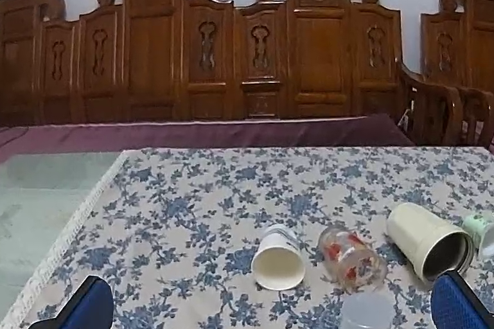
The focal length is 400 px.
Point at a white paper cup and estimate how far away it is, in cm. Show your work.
Pixel: (279, 263)
Endpoints: (256, 250), (305, 266)
Apparent span = √((305 − 256)² + (266 − 250)²) = 52 px
Real span ≈ 6.9 cm
Depth = focal length × real span / apparent span = 400 × 6.9 / 52 = 53.1 cm
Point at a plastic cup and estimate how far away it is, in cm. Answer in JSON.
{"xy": [368, 313], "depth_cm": 37.3}
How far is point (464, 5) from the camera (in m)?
1.54
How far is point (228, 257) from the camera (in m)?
0.59
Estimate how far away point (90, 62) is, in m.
1.58
